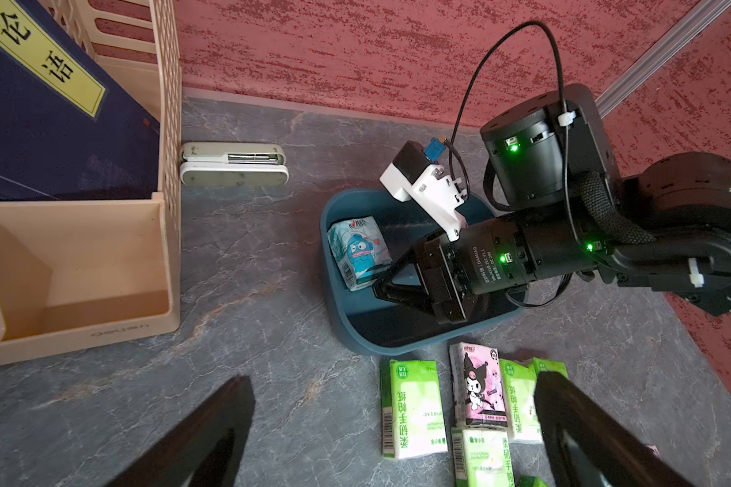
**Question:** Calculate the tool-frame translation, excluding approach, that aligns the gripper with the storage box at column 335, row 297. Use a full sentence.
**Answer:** In the gripper's frame, pointing the fingers straight at the storage box at column 335, row 297 calls for a shift of 5.1 cm left and 8.2 cm down.

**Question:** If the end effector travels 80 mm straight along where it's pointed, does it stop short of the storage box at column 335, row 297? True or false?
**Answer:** true

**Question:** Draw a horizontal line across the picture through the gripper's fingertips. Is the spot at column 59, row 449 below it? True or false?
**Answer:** True.

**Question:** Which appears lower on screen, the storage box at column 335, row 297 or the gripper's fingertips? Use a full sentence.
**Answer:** In the image, the gripper's fingertips appear lower than the storage box at column 335, row 297.

